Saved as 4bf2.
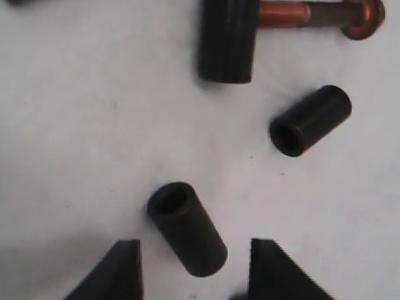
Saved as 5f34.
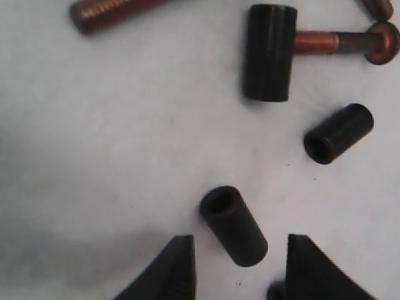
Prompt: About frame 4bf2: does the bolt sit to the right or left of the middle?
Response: right

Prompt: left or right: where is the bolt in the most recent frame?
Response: right

